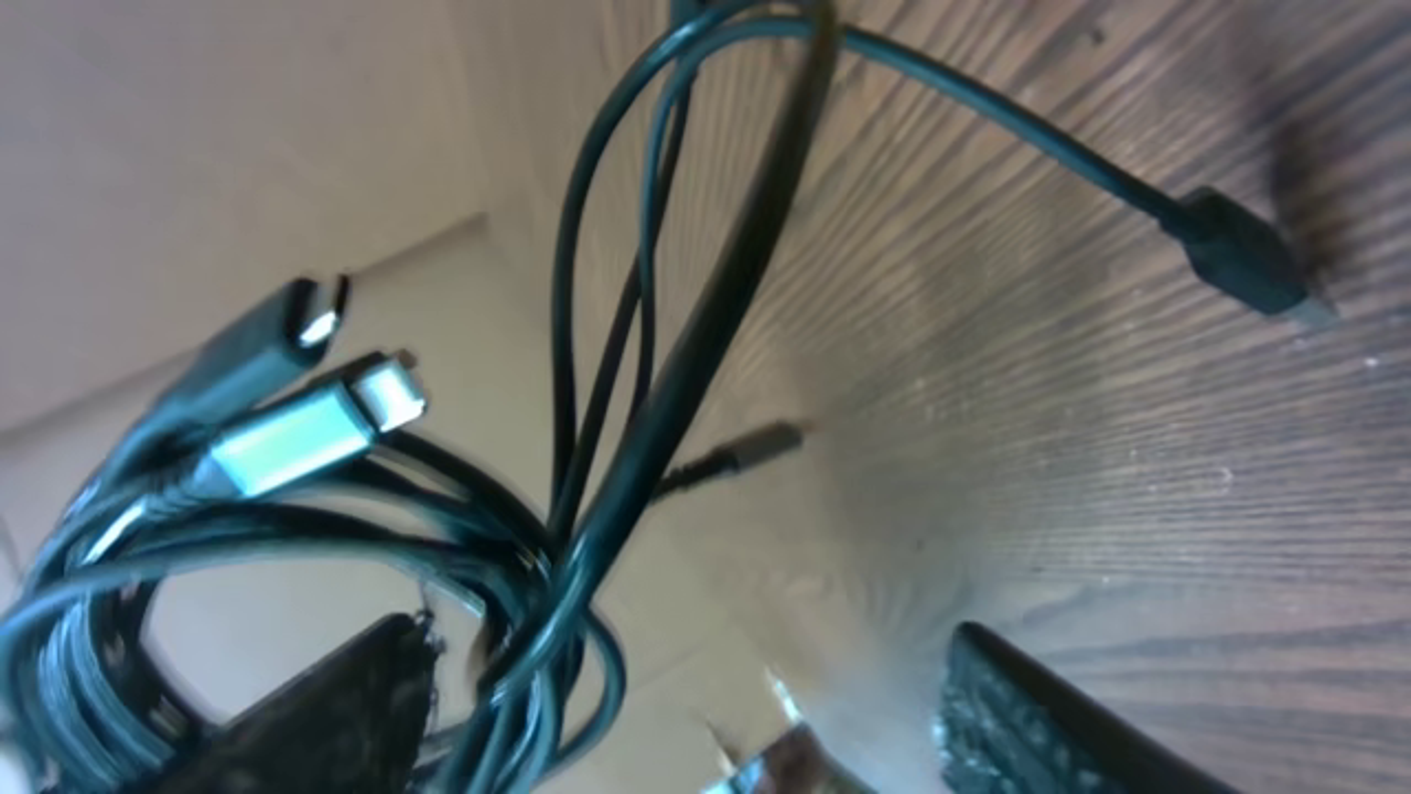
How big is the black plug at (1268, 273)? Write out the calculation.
Physical size ≈ 2.9 cm
Edge pixels: (1195, 224), (1330, 315)
Apparent size = sqrt((1330 - 1195)^2 + (315 - 224)^2) = 163 px
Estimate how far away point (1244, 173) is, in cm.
12.0
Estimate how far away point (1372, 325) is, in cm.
11.5
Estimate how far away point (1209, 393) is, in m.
0.15
